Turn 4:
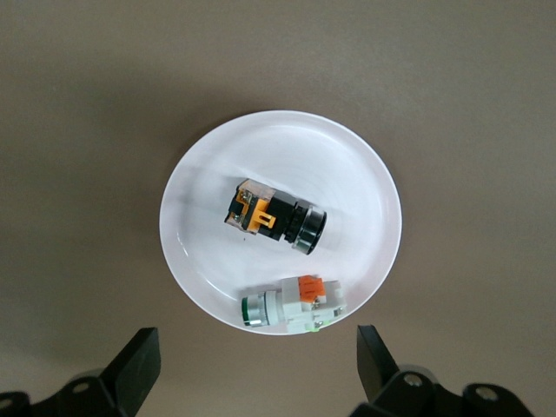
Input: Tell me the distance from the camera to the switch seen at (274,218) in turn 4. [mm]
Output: 233
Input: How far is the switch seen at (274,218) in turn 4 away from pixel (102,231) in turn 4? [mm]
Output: 149
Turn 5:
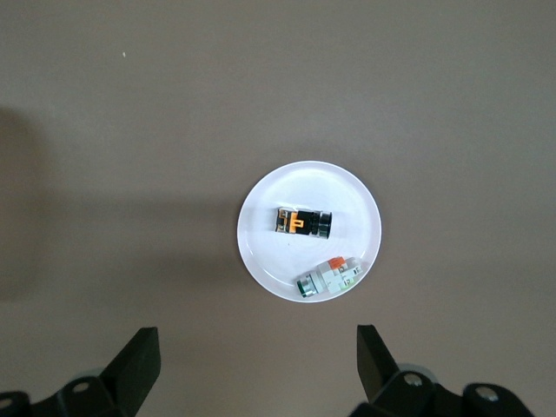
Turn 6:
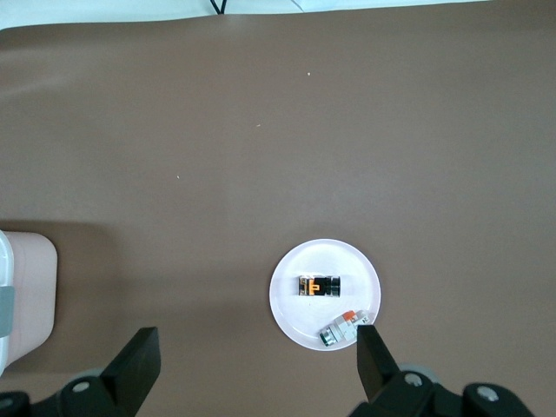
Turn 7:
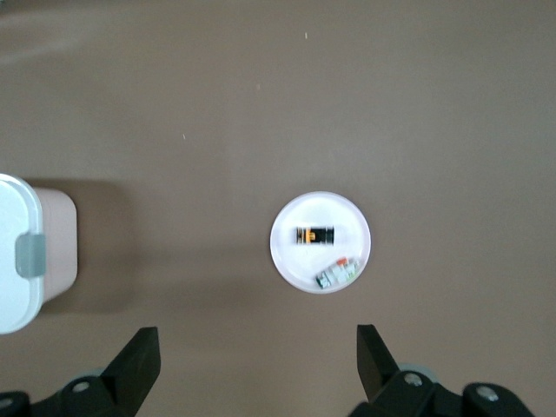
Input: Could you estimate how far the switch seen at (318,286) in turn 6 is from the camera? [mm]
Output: 541
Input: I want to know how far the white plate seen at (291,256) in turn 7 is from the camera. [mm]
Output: 637
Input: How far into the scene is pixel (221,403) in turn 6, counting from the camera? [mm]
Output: 568
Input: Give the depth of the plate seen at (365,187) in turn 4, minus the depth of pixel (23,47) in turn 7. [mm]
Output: -374
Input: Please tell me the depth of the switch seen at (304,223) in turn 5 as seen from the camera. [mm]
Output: 410
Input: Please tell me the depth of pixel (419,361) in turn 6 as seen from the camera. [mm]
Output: 566
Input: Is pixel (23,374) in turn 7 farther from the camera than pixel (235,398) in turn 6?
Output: yep
